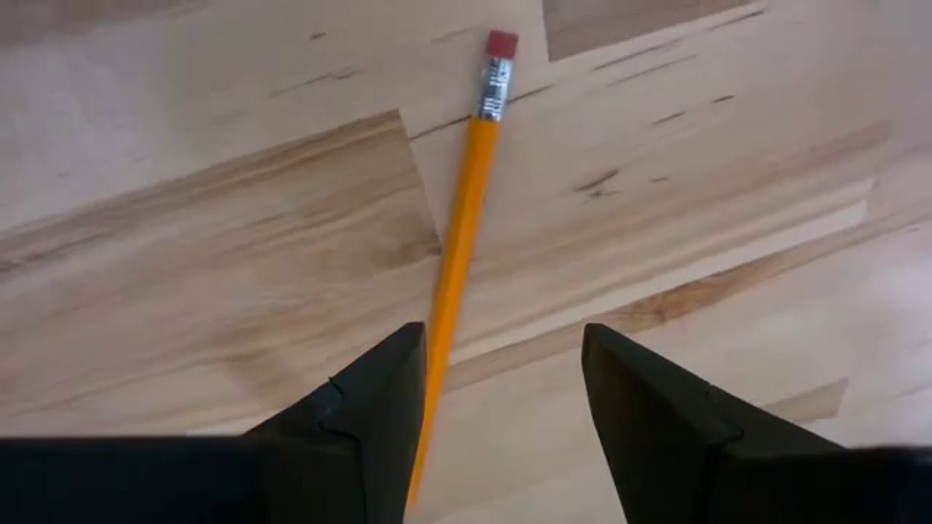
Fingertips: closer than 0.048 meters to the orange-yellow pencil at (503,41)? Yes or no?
no
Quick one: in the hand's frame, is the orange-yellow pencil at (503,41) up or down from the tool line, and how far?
up by 0.067 meters
